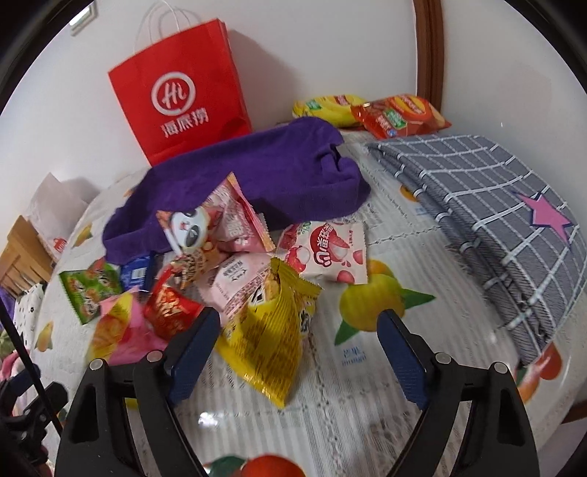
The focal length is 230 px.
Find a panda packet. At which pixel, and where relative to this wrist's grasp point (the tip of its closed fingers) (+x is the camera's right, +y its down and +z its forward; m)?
(193, 231), offset (-0.076, -0.050, 0.021)

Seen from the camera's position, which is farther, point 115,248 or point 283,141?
point 283,141

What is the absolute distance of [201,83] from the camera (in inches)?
11.07

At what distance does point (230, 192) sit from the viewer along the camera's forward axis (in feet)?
0.586

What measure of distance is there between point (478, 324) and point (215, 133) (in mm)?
470

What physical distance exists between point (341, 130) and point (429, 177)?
24.8 cm

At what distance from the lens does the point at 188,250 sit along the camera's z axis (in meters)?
0.149

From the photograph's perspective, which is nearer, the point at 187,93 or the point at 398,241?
the point at 398,241

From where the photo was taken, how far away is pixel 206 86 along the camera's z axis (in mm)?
289

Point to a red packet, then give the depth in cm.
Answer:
[171, 307], 15.8 cm

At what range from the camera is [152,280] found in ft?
0.661

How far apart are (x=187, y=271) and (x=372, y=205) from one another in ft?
0.636

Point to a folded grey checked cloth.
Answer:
(495, 209)

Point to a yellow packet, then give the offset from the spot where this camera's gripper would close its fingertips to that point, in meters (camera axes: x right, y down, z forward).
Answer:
[271,330], offset (-0.015, 0.006, -0.013)

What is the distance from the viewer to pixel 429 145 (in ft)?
0.878

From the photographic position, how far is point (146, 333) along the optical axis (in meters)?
0.131

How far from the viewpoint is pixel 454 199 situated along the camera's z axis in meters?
0.178

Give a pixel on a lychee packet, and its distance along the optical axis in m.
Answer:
[330,254], 0.186 m

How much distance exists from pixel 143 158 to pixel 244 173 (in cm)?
37.2

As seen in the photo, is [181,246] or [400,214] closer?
[181,246]

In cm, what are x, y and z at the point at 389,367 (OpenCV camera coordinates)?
(6.1, 7.9, 12.8)

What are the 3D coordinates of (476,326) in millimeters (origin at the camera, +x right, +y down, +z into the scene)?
(139, 59, 129)
